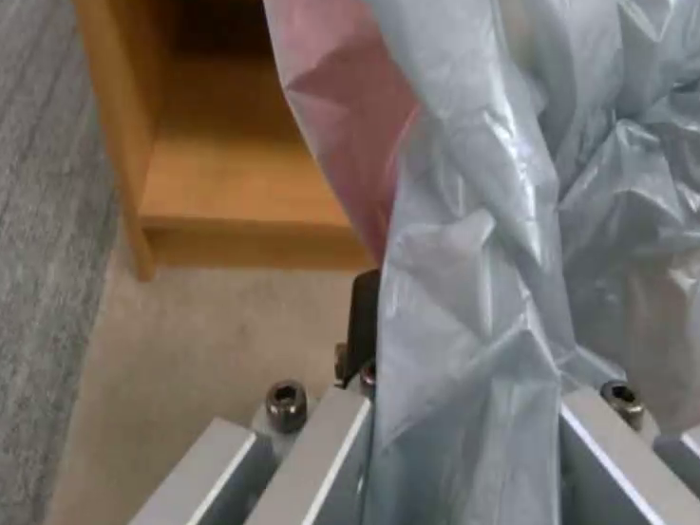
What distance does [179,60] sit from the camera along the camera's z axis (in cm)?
51.5

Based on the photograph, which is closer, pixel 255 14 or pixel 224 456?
pixel 224 456

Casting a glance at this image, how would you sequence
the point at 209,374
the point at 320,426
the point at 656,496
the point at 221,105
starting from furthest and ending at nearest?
the point at 221,105, the point at 209,374, the point at 320,426, the point at 656,496

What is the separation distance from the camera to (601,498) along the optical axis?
0.076 m

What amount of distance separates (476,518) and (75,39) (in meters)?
0.705

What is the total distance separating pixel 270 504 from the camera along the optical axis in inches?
2.91

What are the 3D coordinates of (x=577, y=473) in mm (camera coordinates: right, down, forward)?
(42, 29, 83)

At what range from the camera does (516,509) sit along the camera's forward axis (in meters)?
0.084

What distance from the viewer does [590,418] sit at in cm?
8.4

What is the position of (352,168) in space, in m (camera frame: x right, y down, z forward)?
(0.001, -0.020, 0.130)

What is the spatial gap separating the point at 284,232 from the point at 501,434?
36.1cm

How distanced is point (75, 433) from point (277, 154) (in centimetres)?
24.9

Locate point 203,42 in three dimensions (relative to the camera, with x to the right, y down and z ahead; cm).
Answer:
(-16.7, -18.9, 53.8)

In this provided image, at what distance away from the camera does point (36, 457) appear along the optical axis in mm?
369

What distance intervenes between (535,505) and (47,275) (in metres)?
0.480

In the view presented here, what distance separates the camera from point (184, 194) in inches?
16.69

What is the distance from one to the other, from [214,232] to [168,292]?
0.064 m

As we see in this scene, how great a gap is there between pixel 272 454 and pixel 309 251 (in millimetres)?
372

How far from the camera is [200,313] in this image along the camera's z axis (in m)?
0.444

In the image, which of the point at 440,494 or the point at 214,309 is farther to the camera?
the point at 214,309

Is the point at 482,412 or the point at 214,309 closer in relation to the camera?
the point at 482,412

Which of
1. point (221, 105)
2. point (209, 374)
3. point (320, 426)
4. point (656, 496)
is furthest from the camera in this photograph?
point (221, 105)

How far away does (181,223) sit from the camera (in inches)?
16.36
